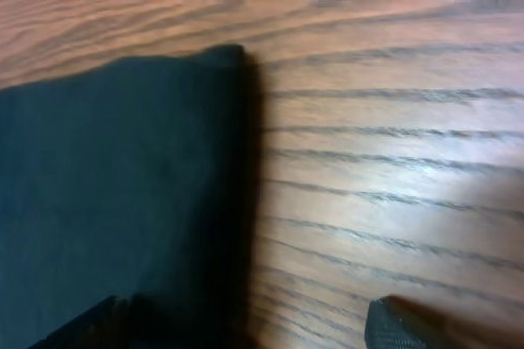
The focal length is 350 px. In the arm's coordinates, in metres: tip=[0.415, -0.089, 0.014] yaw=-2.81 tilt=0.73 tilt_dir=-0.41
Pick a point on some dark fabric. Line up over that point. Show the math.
Dark fabric: pixel (76, 175)
Where the gripper would land: (288, 296)
Error right in the picture ≈ -0.088 m
Error up in the picture ≈ 0.042 m
Picture right, in the arm's axes = (cos(yaw), sin(yaw)) = (cos(-2.81), sin(-2.81)) = (-0.946, -0.326)
Picture up, in the arm's axes = (-sin(yaw), cos(yaw)) = (0.326, -0.946)
Move = error right * picture right + error up * picture up = -0.088 * (-0.946, -0.326) + 0.042 * (0.326, -0.946) = (0.097, -0.011) m
Goal = tip + move = (0.415, -0.089) + (0.097, -0.011) = (0.512, -0.100) m
Length of the move = sqrt(0.097^2 + (-0.011)^2) = 0.098 m
Lined up already (within 0.02 m)? 0.098 >= 0.02, so no
